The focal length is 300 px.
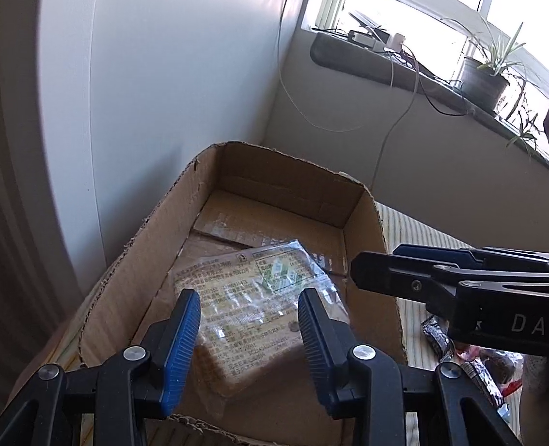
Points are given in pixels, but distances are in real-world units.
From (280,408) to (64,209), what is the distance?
177mm

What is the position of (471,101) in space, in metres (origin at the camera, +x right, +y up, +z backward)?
(0.517, 0.306, -0.600)

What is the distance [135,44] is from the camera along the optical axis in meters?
0.144

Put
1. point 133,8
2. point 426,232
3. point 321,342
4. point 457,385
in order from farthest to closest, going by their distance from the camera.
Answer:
point 426,232
point 133,8
point 321,342
point 457,385

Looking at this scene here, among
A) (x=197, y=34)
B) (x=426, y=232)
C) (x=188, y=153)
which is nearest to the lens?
(x=197, y=34)

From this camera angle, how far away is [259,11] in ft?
1.076

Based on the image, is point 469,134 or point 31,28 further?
point 469,134

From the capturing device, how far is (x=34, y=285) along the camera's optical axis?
20.1 centimetres

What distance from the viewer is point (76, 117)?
120 millimetres

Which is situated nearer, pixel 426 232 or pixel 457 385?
pixel 457 385

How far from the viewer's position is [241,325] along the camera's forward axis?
16.6 cm

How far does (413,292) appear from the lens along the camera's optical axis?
11.4 centimetres

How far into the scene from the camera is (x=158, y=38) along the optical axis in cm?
16.5

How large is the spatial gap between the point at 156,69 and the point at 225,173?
0.151m

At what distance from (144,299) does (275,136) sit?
0.639m

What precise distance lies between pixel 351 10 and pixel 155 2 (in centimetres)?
107.8

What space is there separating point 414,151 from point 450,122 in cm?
12.6

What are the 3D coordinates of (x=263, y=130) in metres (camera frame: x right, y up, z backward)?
(-0.024, 0.225, -0.706)

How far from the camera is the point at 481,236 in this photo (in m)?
0.737

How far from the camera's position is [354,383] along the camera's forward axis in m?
0.071

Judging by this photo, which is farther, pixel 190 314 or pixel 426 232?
pixel 426 232

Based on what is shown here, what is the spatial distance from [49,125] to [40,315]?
0.260 meters

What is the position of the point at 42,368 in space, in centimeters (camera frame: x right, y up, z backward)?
(-6.4, -4.2, -5.8)
